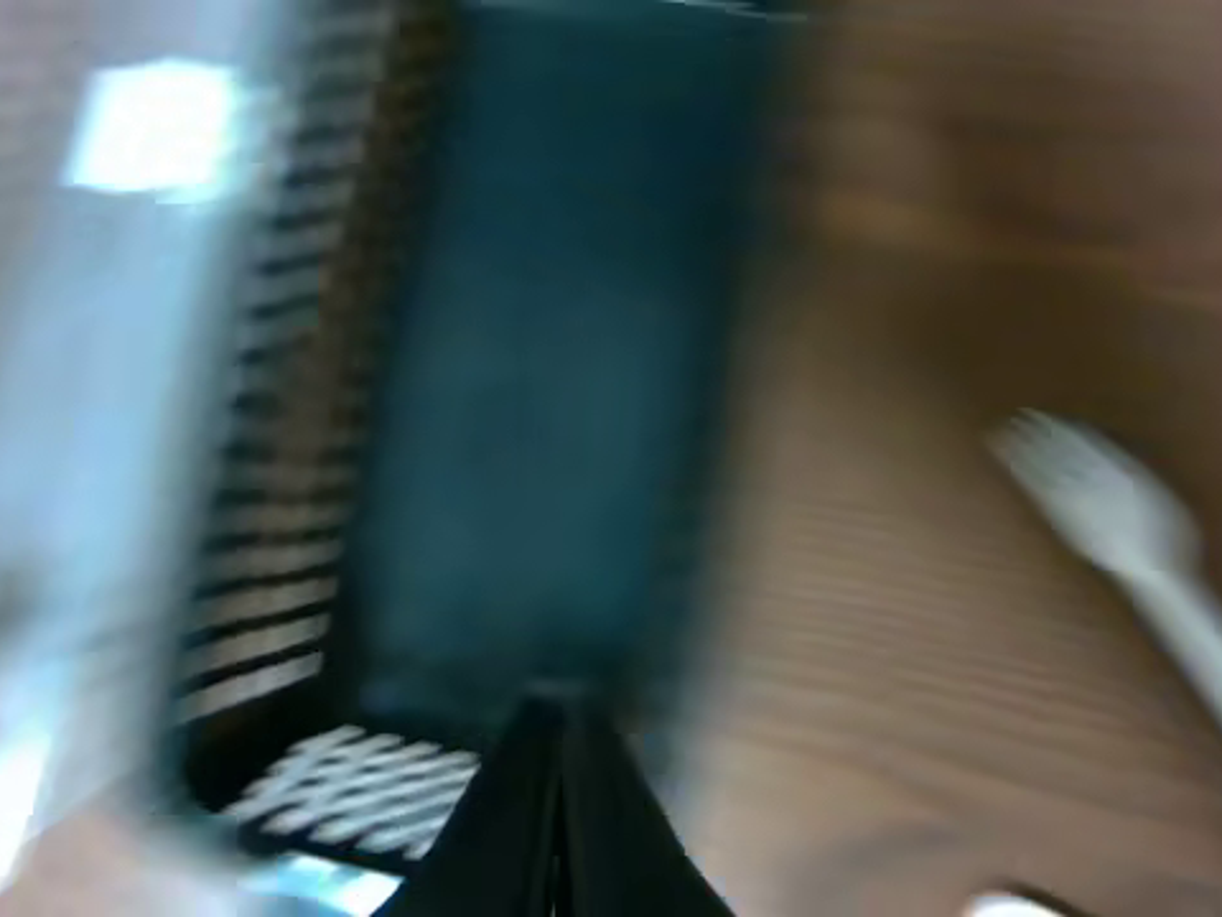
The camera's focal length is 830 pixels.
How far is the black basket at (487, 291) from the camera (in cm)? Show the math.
Real size ~ 16.1 cm
Edge pixels: (232, 400), (712, 461)
Apparent size = sqrt((712 - 232)**2 + (461 - 400)**2) = 484 px
Distance from the camera = focal length * real size / apparent size = 830 * 16.1 / 484 = 27.6 cm
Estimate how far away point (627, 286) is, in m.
0.282
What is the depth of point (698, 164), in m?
0.284
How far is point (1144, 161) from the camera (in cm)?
27.3
